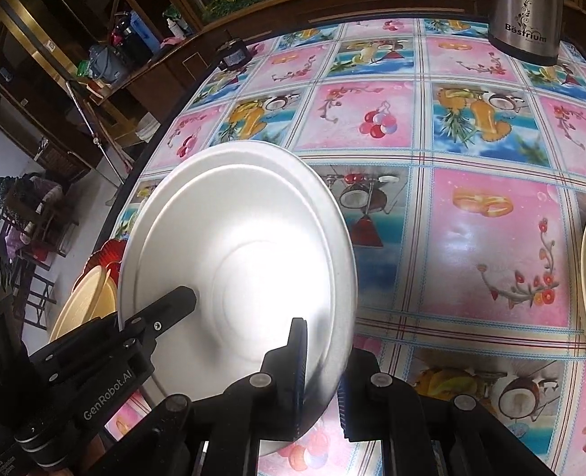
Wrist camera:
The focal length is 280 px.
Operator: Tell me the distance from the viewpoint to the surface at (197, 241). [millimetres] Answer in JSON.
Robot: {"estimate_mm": 168}
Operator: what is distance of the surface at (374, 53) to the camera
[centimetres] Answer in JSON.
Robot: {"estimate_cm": 34.1}
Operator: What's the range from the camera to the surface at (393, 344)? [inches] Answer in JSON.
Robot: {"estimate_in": 6.7}
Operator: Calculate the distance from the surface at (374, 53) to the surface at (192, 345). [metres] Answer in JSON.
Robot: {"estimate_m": 0.437}
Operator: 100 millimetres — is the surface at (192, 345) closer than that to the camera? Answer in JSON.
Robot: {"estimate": false}
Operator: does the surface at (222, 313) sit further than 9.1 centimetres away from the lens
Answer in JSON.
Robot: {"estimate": true}
